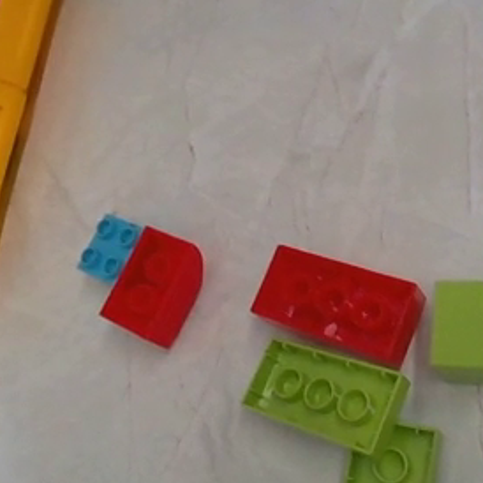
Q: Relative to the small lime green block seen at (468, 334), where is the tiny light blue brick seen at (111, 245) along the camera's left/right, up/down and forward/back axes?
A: left 146 millimetres, up 29 millimetres, forward 99 millimetres
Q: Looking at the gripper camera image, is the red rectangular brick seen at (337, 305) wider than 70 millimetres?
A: no
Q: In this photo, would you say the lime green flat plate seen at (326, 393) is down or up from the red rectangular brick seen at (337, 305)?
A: down
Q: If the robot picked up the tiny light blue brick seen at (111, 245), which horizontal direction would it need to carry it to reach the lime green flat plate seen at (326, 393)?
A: right
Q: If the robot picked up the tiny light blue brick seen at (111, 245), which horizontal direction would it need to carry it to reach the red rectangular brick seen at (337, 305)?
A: right
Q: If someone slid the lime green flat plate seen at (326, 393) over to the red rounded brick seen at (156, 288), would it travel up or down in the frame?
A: up
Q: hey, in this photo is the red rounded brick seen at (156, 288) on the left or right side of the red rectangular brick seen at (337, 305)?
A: left
